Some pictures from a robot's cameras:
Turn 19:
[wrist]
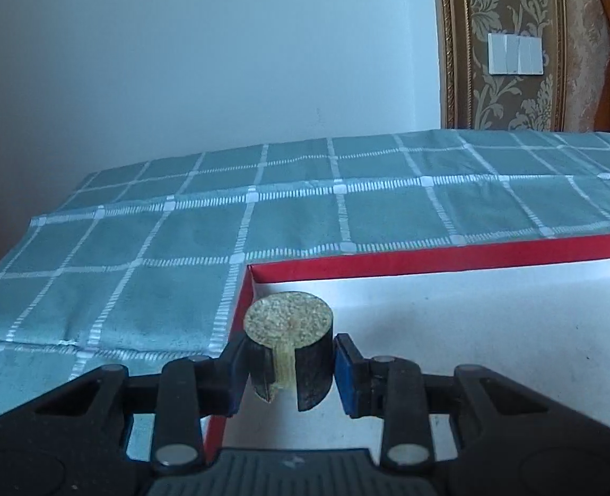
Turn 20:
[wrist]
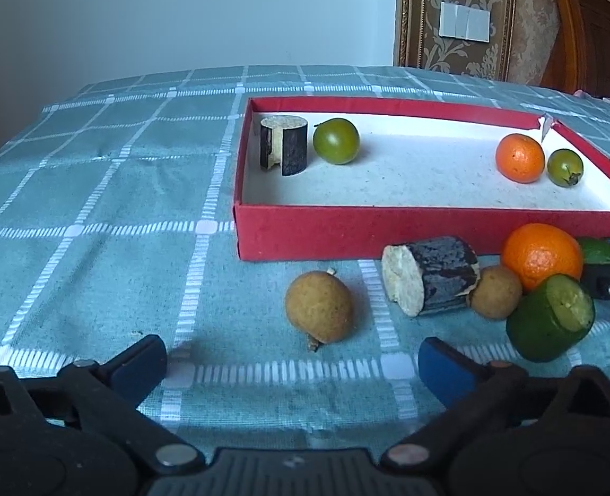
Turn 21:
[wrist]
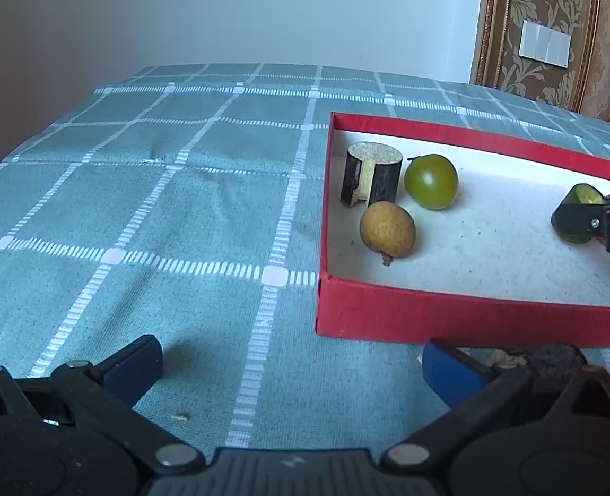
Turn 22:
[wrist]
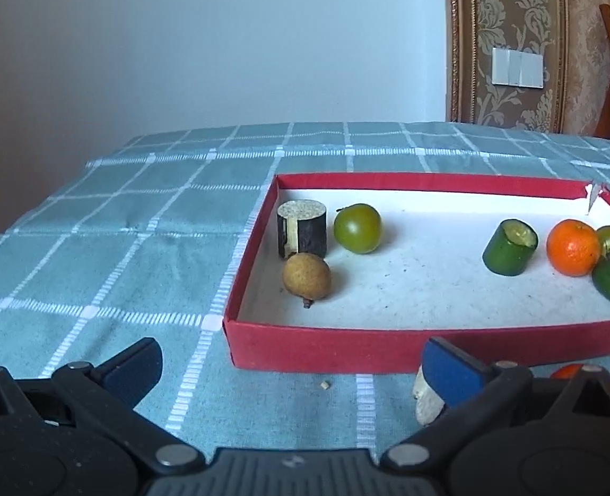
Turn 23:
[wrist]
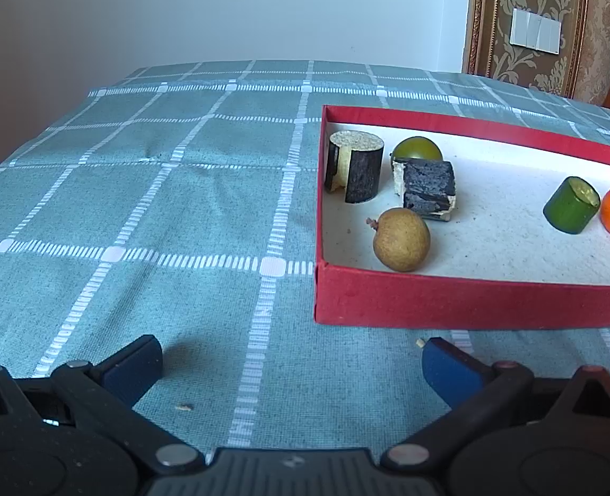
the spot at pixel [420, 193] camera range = 20.4cm.
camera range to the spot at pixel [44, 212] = 22.9cm.
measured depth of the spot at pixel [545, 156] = 28.7cm.
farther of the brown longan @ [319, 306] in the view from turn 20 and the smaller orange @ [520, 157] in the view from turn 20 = The smaller orange.
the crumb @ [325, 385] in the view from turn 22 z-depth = 18.2cm.
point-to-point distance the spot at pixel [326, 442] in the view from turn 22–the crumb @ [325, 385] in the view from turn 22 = 3.3cm.
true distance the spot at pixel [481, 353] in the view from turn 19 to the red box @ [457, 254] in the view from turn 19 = 6.4cm.
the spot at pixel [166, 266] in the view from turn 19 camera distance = 30.7cm.
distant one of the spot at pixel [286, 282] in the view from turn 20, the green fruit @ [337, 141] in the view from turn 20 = The green fruit @ [337, 141] in the view from turn 20.
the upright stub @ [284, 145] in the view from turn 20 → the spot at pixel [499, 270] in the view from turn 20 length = 16.1cm.
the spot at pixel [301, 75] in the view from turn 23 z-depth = 49.9cm.
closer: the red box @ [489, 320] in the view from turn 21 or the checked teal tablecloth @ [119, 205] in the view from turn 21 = The red box.
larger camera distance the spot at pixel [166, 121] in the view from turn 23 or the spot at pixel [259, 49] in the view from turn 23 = The spot at pixel [259, 49] in the view from turn 23.
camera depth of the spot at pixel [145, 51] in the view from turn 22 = 69.3cm.
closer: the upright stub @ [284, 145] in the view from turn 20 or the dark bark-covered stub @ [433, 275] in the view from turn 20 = The dark bark-covered stub.
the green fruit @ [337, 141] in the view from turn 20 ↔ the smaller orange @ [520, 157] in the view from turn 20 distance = 14.4cm.
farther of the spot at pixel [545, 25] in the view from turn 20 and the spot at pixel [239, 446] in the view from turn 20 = The spot at pixel [545, 25] in the view from turn 20.
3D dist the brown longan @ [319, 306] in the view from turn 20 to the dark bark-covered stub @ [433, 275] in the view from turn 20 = 4.8cm.
